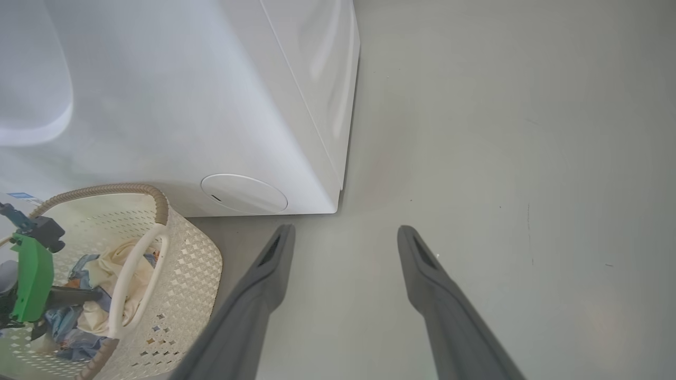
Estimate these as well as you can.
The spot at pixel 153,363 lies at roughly 254 mm from the camera.
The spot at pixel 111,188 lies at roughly 334 mm from the camera.
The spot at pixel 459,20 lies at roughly 522 mm from the camera.
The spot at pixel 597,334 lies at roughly 229 mm from the camera.
